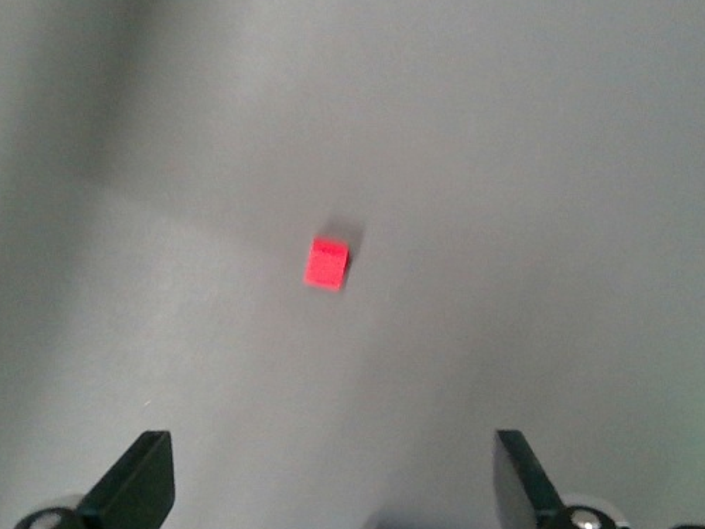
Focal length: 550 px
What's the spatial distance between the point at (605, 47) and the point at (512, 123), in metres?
0.110 m
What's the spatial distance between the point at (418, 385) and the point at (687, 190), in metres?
0.341 m
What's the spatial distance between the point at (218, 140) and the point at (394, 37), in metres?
0.194 m
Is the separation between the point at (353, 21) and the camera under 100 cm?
Yes
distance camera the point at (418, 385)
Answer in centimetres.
59.9 cm
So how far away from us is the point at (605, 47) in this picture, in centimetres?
50.8 cm
